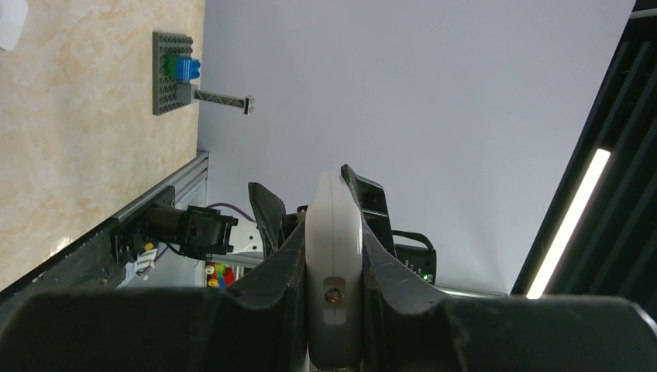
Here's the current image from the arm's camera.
1. Can you tell how far the surface at (453, 179) is from the camera? Reply in plain English.
Along the camera's viewing axis, the surface at (453, 179) is 0.890 metres out.
2. Camera-to-surface at (159, 45) range? Reply in plain English.
Relative to the camera, the surface at (159, 45) sits at a depth of 0.523 metres.
3. Estimate the camera's range to the surface at (397, 101). Reply in plain English.
From the lens, the surface at (397, 101) is about 0.818 metres away.
4. What is the true 3D distance from the surface at (397, 101) to the surface at (453, 179)? Reply in plain English.
A string stretched from the surface at (397, 101) to the surface at (453, 179) would measure 0.260 metres.
5. Please compare the surface at (626, 186) and the surface at (548, 287) and say which is nearer to the camera. Reply in plain English.
Between the surface at (626, 186) and the surface at (548, 287), the one that comes first in depth is the surface at (626, 186).
